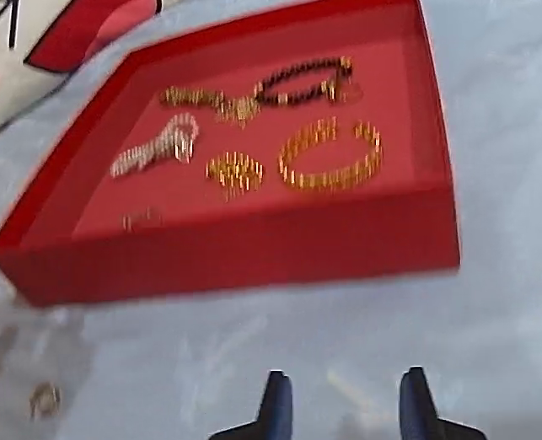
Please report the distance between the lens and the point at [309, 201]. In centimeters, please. That's 19.7 cm.
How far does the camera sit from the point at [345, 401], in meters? Approximately 0.187 m.
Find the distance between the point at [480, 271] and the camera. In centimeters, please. It's 20.8 cm away.
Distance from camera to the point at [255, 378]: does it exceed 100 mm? Yes
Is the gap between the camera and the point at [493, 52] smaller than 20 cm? No
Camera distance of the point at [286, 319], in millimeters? Roughly 225 mm from the viewpoint.
